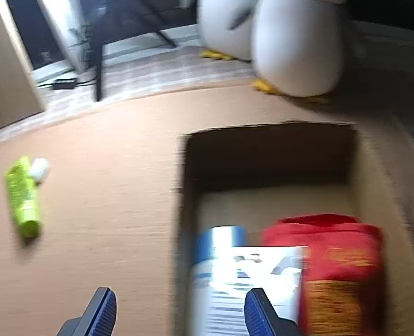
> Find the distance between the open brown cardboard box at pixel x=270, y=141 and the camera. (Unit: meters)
0.255 metres
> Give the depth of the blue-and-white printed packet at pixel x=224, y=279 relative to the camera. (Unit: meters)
0.173 metres
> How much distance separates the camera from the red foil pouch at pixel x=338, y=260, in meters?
0.169 metres
